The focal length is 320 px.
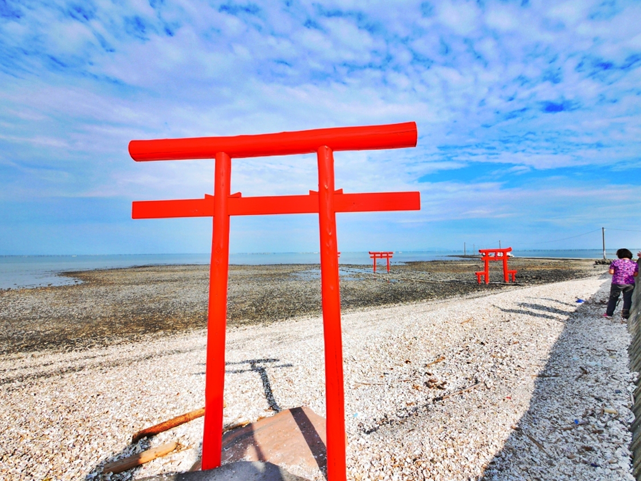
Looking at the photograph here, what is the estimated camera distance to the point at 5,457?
3509 millimetres

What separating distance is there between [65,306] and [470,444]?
56.5 feet

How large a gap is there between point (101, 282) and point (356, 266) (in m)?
25.3

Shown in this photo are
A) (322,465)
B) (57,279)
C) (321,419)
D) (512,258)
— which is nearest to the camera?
(322,465)

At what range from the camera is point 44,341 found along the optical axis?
9.00 meters

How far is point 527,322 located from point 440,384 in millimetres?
3764

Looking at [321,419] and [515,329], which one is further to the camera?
[515,329]

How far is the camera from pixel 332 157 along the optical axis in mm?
3009

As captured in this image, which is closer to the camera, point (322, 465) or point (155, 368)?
point (322, 465)

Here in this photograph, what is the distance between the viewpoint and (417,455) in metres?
2.83

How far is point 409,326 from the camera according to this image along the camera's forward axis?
7352mm

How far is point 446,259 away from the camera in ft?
190

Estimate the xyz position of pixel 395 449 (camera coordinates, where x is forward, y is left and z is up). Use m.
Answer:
(2.96, -0.72, -1.98)

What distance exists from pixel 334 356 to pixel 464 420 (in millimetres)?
1775

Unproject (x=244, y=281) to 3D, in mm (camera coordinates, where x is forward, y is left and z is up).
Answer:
(23738, 5566, -2989)

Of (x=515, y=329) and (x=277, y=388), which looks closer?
(x=277, y=388)

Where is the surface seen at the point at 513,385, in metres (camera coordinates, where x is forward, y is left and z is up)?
(4.04, -2.56, -1.91)

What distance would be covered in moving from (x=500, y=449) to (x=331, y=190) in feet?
9.20

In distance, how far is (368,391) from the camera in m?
4.49

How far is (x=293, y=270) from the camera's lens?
34.6 m

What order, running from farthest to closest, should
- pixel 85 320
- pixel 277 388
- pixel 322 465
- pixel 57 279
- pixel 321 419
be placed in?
pixel 57 279, pixel 85 320, pixel 277 388, pixel 321 419, pixel 322 465

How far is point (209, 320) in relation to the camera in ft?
9.76

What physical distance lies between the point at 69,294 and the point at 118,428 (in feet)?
60.7
